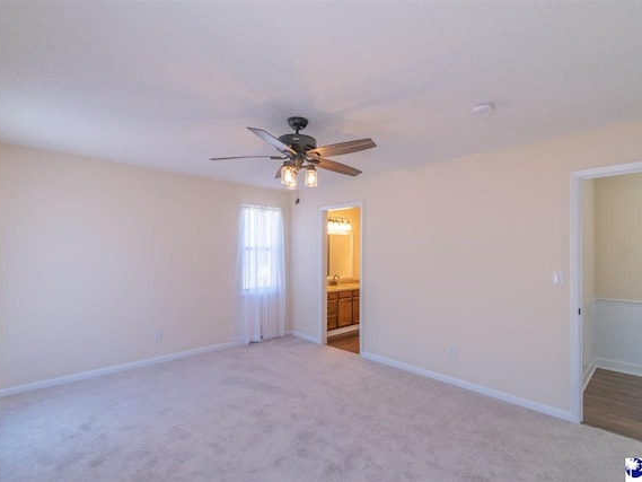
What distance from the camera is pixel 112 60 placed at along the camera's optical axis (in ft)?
6.06

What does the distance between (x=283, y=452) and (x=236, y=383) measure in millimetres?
1389

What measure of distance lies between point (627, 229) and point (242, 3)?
4833 millimetres

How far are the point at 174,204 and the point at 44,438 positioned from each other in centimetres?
274

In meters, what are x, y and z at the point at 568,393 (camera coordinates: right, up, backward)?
(2.16, -1.33, -2.74)

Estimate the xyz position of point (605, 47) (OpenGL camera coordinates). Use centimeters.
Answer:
(143, 97, -157)

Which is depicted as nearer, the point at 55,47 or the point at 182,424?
the point at 55,47

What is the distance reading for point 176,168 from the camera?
4220 millimetres

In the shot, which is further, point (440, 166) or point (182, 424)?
point (440, 166)

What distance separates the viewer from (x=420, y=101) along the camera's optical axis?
2.19 m

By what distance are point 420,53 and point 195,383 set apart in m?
3.71

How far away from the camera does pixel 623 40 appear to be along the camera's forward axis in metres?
1.51

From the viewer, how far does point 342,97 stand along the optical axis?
7.10 ft

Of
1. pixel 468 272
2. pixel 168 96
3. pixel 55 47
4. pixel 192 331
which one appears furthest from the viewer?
pixel 192 331

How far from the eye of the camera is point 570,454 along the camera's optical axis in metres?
2.26

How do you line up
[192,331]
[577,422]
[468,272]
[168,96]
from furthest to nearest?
1. [192,331]
2. [468,272]
3. [577,422]
4. [168,96]

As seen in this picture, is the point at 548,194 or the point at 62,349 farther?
the point at 62,349

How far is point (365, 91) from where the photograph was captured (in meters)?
2.09

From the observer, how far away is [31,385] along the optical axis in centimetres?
348

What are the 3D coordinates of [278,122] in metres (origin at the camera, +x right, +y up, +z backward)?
(-0.34, 0.94, -2.61)

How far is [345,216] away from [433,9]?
5.50 m

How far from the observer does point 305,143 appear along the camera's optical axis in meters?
2.37

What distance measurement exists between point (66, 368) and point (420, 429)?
12.3 ft
